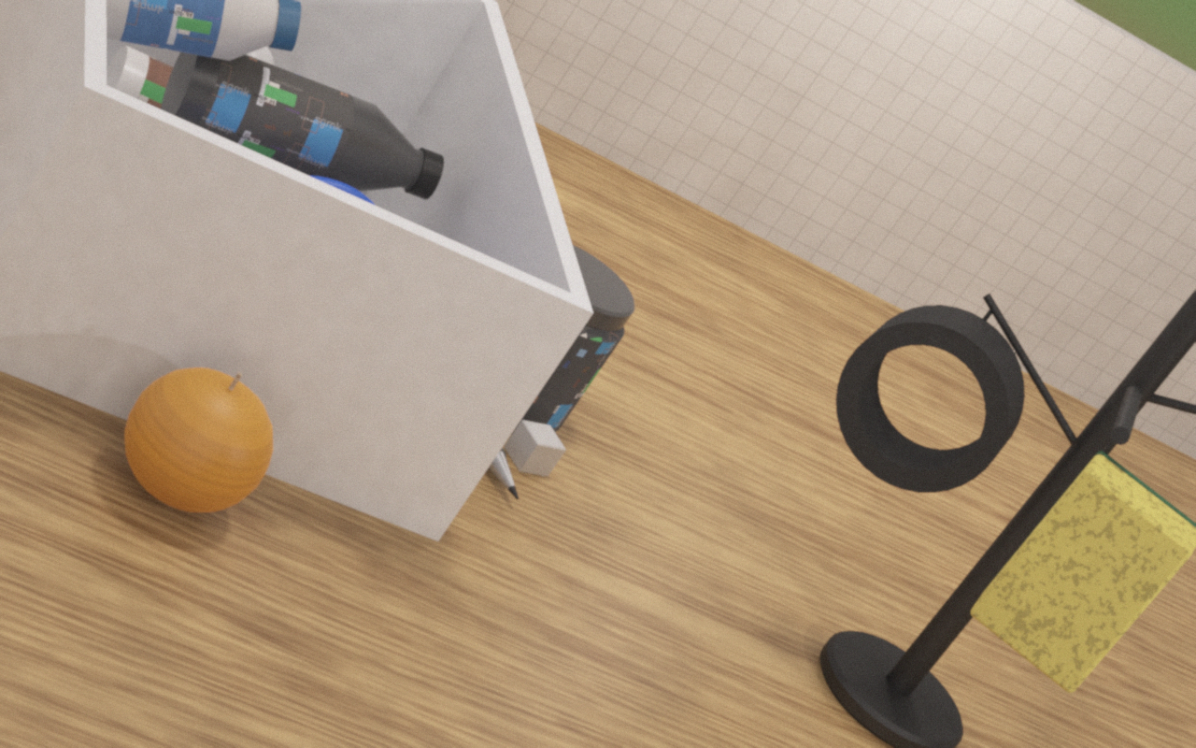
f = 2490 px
[request] Which one is deeper in the image, the sponge at x=1087, y=572 or the spot at x=547, y=144?
[reply] spot at x=547, y=144
[request] Depth to the bottle at x=299, y=123, please. Report lengths in m. No need to be exact. Number only.
[reply] 1.5
[request] Tell me the distance between the spot at x=501, y=128 and the sponge at x=1087, y=572. Report lengths in m. No need to be exact. Number only.
[reply] 0.5
[request] Tell me which of the spot at x=201, y=442 and the spot at x=501, y=128 sits nearer to the lens.
[reply] spot at x=201, y=442
[request] Of the spot at x=119, y=185 and the spot at x=339, y=172, which is a longer way from the camera?
[reply] spot at x=339, y=172
